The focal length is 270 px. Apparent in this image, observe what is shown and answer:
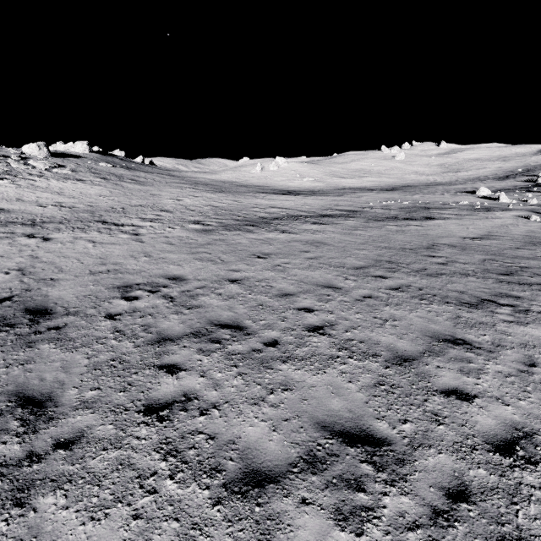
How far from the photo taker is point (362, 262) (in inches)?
478

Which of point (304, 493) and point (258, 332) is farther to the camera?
point (258, 332)

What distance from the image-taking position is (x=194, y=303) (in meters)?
8.66

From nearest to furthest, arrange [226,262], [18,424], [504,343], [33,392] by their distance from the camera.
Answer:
[18,424] → [33,392] → [504,343] → [226,262]

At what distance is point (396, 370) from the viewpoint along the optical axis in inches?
230

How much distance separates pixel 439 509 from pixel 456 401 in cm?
217

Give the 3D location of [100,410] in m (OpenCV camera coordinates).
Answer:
(-3.08, 2.53, 4.89)

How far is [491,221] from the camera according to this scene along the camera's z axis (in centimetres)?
2036

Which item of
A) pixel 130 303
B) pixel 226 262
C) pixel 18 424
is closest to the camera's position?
pixel 18 424

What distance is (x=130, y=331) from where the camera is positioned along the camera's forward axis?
23.5ft

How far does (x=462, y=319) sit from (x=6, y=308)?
1364cm

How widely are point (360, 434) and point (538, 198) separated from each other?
135 feet

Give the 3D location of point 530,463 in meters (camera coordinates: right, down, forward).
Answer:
(3.87, 2.88, 4.03)

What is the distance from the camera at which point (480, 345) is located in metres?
6.64

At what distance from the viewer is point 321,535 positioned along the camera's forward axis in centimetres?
325

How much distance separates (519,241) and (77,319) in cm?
2132

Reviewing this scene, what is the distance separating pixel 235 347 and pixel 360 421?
316 centimetres

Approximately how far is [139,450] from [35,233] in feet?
58.6

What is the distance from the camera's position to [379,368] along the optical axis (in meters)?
5.88

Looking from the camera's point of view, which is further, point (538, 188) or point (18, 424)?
point (538, 188)

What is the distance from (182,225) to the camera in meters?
18.9

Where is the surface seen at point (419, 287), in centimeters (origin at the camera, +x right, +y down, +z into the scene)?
(535, 62, 970)

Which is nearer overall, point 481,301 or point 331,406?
point 331,406
